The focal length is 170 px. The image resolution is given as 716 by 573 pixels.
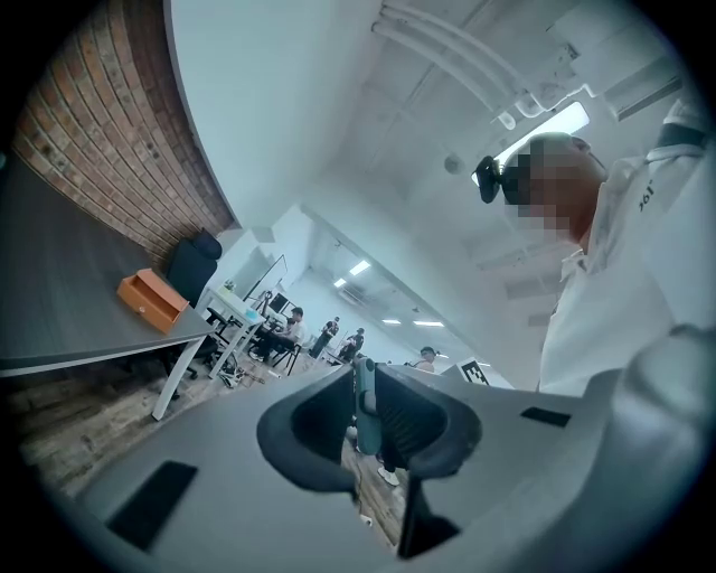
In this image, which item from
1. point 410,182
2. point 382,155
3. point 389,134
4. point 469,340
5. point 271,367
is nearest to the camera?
point 389,134

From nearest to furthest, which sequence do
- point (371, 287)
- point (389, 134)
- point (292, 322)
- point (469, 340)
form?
point (389, 134) → point (469, 340) → point (292, 322) → point (371, 287)

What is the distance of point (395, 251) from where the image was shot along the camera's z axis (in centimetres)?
214.8

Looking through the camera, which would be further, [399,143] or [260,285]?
[260,285]

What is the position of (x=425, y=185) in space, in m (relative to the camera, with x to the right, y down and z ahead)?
(0.893, -1.328, 2.018)

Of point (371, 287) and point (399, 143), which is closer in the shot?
point (399, 143)

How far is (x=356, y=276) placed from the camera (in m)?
4.837

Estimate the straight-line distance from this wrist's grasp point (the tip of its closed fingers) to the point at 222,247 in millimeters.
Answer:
1778

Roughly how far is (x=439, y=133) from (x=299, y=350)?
12.377 ft

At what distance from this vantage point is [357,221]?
6.672 ft

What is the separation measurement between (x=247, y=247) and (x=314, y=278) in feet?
10.515

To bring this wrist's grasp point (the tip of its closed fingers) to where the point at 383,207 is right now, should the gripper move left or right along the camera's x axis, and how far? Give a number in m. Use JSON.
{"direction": "right", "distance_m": 0.319}

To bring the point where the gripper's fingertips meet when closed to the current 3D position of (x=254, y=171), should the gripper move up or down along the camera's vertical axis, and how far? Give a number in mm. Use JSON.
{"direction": "up", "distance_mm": 929}

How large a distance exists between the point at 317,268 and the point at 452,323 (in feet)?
12.654

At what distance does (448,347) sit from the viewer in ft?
16.240

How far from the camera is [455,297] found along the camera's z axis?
240.3 cm

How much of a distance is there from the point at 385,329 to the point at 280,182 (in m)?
4.648

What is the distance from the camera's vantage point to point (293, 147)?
1.223 m

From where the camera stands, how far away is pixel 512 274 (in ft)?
8.501

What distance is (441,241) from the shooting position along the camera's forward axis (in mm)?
2496

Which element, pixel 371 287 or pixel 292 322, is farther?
pixel 371 287

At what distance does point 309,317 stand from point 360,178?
369.8 centimetres

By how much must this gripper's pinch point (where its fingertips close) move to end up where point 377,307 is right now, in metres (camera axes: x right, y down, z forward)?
(0.547, 0.685, 5.038)

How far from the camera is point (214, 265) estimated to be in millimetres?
1265

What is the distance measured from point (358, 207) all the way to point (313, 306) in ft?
10.943

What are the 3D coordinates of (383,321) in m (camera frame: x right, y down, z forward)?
(0.732, 1.196, 5.139)

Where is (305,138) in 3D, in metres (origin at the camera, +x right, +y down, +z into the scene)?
(-0.498, -1.353, 1.251)
